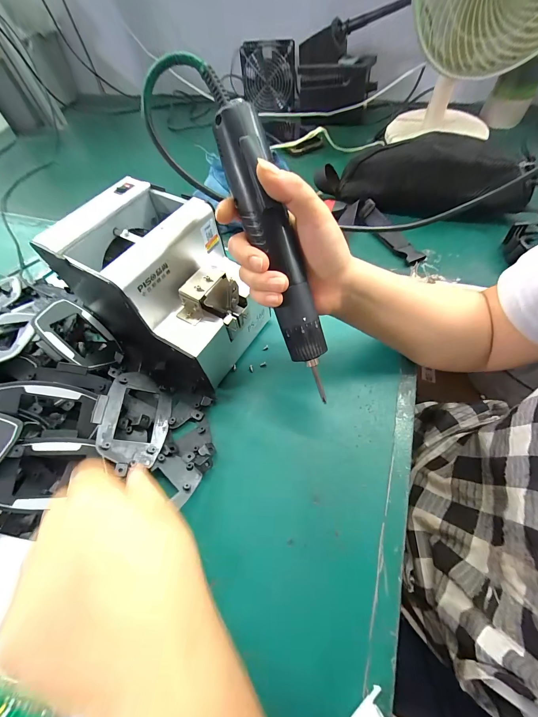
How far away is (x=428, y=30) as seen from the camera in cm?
41.0

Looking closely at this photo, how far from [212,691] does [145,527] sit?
76 millimetres

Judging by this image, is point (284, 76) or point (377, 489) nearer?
point (377, 489)

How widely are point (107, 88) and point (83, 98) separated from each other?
120 millimetres

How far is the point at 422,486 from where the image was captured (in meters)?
0.37

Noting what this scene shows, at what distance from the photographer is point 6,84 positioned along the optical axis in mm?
688

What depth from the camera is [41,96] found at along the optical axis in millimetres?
712

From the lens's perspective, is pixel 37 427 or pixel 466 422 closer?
pixel 37 427

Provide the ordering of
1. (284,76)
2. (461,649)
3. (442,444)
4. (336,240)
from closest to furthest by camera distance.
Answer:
(336,240) → (461,649) → (442,444) → (284,76)

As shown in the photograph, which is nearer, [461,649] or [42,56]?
[461,649]

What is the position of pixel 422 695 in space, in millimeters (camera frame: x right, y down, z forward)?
(183, 400, 335)

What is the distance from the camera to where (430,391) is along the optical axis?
55.2 centimetres

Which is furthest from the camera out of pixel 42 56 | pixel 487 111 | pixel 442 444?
pixel 42 56

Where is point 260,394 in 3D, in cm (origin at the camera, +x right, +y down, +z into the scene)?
(-1.0, 4.0, 31.9)

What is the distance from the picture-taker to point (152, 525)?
0.528 ft

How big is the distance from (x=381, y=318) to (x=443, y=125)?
1.884 ft

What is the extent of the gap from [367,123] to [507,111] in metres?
0.28

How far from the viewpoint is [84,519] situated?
0.16 m

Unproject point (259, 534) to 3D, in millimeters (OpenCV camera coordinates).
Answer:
(-9, 160, 256)

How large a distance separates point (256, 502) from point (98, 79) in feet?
3.92

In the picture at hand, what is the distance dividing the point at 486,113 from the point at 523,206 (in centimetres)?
32.9

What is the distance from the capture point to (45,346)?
11.96 inches

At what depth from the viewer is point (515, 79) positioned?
0.54 m
